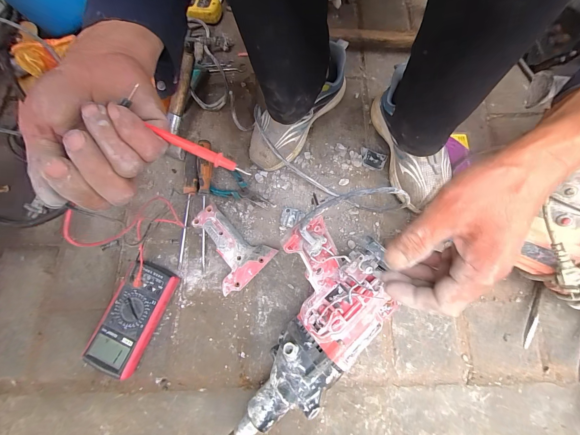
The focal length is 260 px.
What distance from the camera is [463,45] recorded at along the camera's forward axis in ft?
0.841

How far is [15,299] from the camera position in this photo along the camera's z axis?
1.658 ft

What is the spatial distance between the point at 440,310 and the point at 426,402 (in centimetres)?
33.8

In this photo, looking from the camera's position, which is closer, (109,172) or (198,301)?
(109,172)

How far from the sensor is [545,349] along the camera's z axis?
42.8 cm

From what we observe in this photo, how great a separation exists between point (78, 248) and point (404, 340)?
0.641 meters

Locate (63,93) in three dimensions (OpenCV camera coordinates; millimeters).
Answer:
(-168, -92, 189)

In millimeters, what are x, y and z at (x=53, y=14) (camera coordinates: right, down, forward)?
(-497, -428, 539)

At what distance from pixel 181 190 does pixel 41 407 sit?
0.460 meters

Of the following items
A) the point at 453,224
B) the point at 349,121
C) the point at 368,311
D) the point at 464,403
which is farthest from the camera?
the point at 349,121

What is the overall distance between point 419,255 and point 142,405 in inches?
20.63

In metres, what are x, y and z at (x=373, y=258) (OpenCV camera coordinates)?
(0.103, 0.050, 0.317)

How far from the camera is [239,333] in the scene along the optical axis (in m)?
0.459

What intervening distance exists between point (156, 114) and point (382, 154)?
44.0 cm

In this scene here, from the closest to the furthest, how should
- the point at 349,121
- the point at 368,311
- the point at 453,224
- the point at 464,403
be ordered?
the point at 453,224 → the point at 368,311 → the point at 464,403 → the point at 349,121

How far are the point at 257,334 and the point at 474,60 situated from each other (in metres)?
0.481

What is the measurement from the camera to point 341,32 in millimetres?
561

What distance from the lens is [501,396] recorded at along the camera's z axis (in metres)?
0.417

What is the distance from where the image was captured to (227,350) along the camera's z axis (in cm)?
45.2

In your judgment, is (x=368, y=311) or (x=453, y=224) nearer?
(x=453, y=224)

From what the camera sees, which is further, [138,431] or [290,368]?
[138,431]

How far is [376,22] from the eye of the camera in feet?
2.192

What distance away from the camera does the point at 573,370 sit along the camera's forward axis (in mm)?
413
